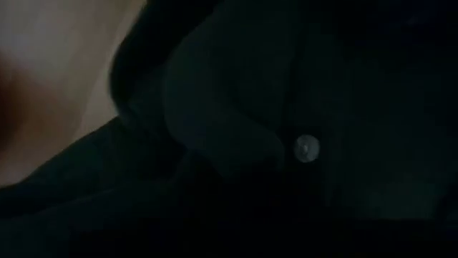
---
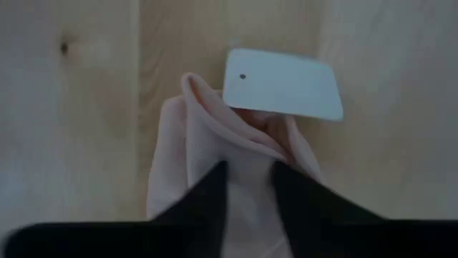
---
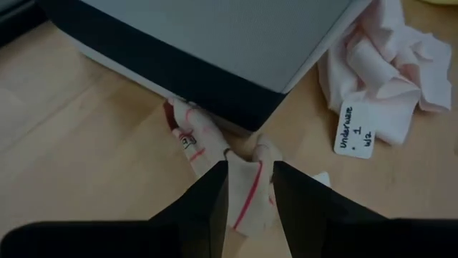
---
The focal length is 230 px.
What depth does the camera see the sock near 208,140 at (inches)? 7.3 inches
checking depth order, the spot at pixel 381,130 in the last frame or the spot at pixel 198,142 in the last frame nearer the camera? the spot at pixel 198,142 in the last frame
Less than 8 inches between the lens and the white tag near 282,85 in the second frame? yes
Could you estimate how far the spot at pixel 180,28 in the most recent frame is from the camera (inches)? 4.8 inches
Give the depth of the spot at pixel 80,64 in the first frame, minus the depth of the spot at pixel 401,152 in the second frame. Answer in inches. 0.9 inches
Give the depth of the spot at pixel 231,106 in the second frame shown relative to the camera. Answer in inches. 3.6 inches
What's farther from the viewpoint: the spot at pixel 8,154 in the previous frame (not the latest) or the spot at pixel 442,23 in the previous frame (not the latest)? the spot at pixel 8,154 in the previous frame (not the latest)
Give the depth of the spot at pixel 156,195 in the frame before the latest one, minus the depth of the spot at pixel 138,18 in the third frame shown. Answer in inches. -1.0 inches
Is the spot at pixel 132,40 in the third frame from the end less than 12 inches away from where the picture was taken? yes
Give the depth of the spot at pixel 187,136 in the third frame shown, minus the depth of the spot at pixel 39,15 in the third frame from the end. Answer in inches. 2.5 inches
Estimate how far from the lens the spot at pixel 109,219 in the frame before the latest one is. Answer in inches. 5.1 inches
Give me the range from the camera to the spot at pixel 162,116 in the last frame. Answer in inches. 8.6 inches
